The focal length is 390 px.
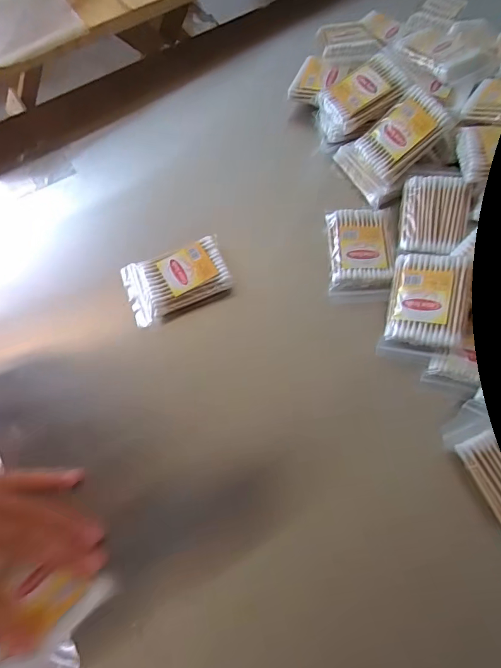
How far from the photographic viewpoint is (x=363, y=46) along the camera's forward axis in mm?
400

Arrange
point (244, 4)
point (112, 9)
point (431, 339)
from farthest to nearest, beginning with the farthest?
point (244, 4), point (112, 9), point (431, 339)

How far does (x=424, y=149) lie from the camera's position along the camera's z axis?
353 mm

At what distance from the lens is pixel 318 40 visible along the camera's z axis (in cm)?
42.8

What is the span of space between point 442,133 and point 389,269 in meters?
0.136

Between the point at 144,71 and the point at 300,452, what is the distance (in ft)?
2.083

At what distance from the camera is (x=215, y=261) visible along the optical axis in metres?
0.343

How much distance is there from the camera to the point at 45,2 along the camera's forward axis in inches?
16.13

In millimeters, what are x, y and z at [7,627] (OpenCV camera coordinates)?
(-160, 194, 256)

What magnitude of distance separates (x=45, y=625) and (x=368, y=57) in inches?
21.78

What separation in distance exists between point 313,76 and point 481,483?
415 millimetres

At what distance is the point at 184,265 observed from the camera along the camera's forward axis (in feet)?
1.122

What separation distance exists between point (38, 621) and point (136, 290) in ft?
0.813

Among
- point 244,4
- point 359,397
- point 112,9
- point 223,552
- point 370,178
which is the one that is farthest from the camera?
point 359,397

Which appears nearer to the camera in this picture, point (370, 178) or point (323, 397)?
point (370, 178)

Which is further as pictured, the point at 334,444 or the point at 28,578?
the point at 334,444

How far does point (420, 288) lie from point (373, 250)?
5.5 cm

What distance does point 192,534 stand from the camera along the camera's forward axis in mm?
642

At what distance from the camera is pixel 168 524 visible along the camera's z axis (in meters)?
0.638

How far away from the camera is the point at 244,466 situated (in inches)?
28.02

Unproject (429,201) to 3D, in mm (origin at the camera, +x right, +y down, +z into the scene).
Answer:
(162, -120, 352)

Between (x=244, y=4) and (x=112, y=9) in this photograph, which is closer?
(x=112, y=9)

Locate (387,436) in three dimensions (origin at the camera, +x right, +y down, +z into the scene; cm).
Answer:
(25.6, 19.1, 72.2)
